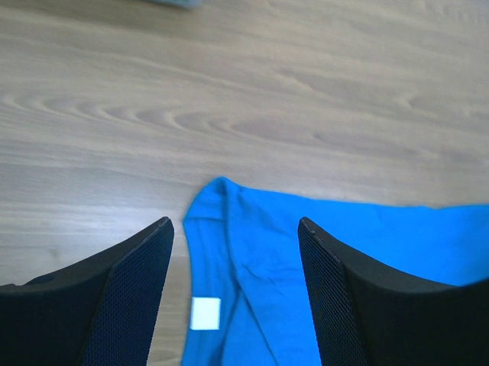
Best lateral move for the gripper to line up with the white label: left.
Seen from the camera, the offset of the cloth at 240,228 from the white label at 206,308 is 2.9 centimeters to the right, 6.7 centimeters up and 2.3 centimeters forward.
